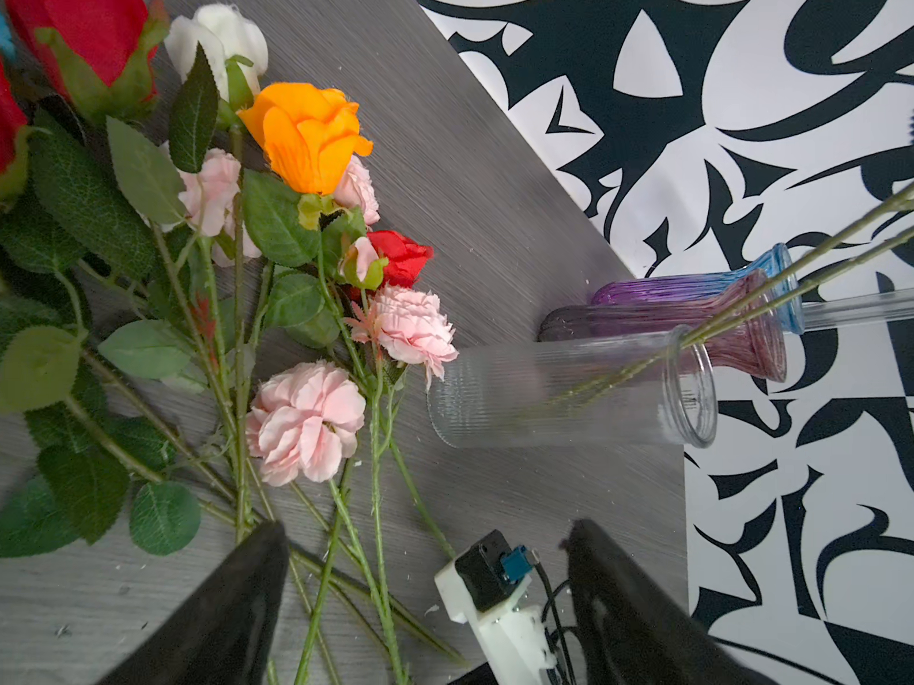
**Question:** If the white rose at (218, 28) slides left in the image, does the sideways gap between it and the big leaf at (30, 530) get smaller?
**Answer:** yes

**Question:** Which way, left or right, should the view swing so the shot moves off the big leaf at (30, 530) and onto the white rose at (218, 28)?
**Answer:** right

